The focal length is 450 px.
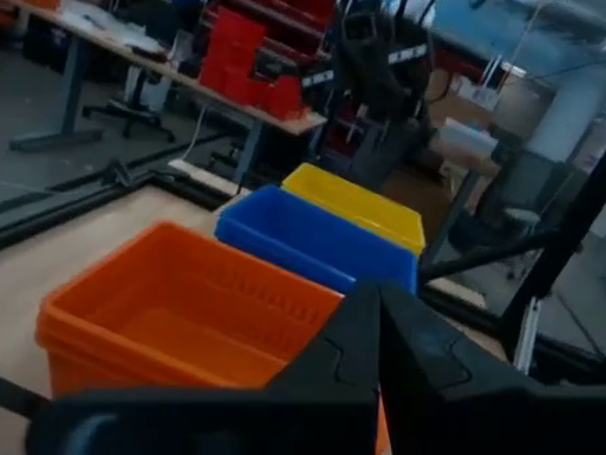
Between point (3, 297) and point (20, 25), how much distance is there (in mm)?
4776

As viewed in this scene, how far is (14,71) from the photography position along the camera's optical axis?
3.886 metres

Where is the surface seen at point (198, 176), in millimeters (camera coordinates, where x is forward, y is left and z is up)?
(991, 223, 109)

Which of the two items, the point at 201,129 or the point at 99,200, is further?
the point at 201,129

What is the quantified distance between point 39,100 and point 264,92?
2.118 m

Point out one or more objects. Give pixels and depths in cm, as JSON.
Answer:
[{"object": "orange basket", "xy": [176, 318], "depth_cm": 29.3}]

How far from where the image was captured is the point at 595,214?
71.1cm

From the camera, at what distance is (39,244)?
1.899ft

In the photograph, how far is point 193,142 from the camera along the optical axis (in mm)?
3994

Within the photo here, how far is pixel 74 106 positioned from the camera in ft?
10.020

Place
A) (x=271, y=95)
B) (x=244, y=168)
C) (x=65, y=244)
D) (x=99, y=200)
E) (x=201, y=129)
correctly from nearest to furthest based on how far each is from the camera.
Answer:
(x=65, y=244) → (x=99, y=200) → (x=271, y=95) → (x=244, y=168) → (x=201, y=129)

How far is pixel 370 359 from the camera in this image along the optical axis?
66 millimetres

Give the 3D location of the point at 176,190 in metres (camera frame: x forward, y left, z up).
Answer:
(0.867, 0.236, 0.069)

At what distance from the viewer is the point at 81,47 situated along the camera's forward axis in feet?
9.302

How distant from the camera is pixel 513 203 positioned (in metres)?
3.051

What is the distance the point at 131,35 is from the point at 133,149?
0.872 meters

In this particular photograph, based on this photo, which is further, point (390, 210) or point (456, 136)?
point (456, 136)

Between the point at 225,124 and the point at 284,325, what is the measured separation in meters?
4.730
